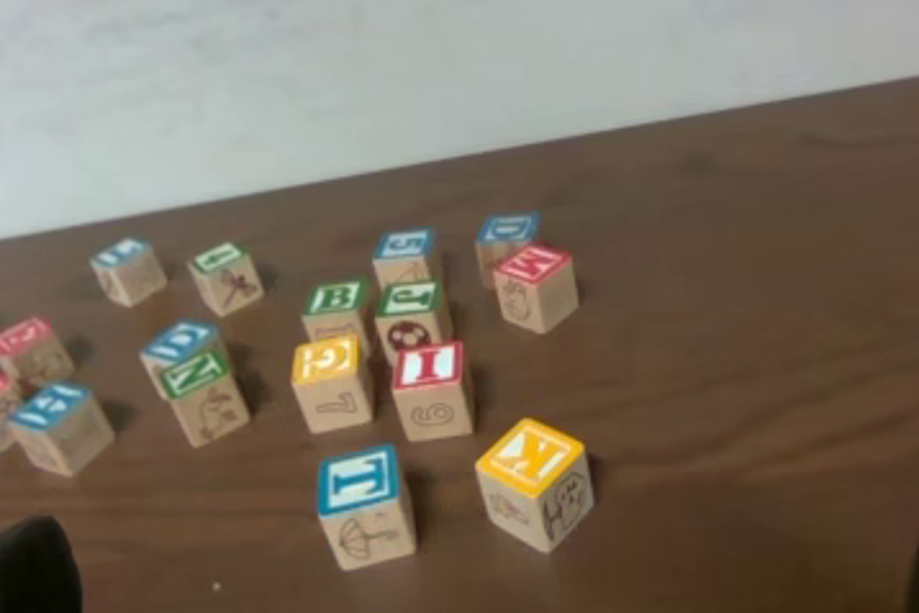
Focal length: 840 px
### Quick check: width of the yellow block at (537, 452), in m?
Looks like 0.028 m.

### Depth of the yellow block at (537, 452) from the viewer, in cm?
Depth: 30.4 cm.

